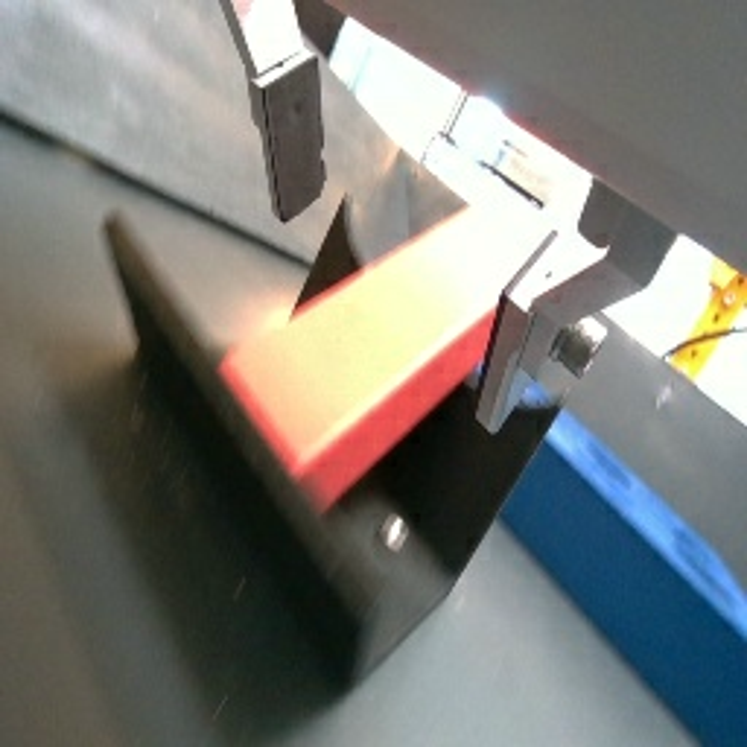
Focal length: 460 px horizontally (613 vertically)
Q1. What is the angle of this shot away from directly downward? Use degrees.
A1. 76

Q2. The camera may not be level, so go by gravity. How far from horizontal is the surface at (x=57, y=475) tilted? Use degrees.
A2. 0

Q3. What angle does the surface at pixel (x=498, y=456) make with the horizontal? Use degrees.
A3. 89

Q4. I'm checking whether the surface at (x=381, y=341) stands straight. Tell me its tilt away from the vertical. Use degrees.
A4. 55

